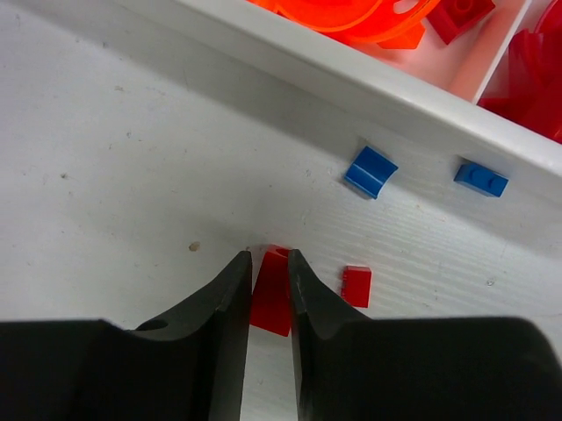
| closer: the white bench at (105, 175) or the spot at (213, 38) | The spot at (213, 38). |
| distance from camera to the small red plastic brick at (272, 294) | 14.1 centimeters. |
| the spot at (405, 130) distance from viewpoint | 12.9 centimeters. |
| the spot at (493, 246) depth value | 14.5 centimeters. |
